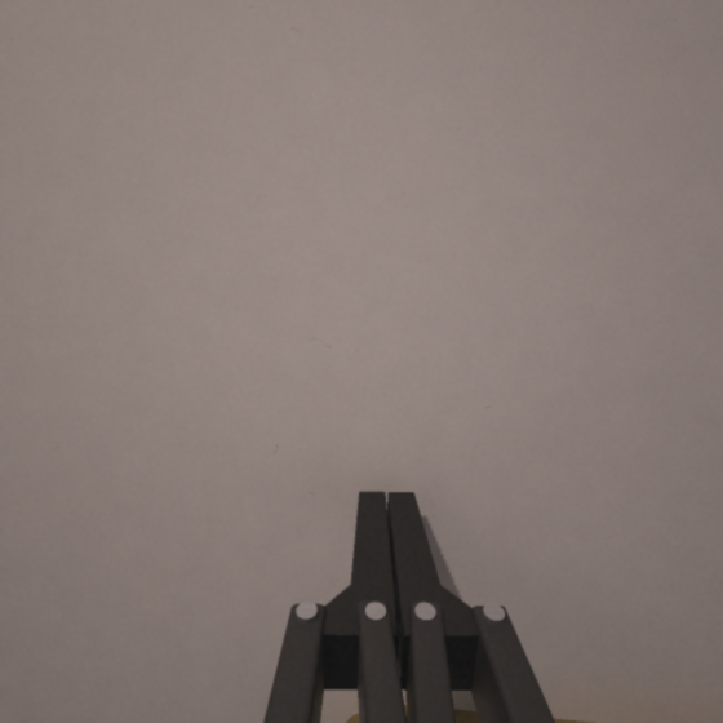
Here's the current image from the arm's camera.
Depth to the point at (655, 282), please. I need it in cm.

around 13 cm

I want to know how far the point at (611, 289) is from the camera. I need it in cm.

around 13 cm

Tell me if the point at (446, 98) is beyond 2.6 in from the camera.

yes

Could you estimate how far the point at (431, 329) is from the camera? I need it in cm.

around 15 cm

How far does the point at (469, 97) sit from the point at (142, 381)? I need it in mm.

around 160 mm

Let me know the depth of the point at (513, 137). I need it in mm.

around 139 mm

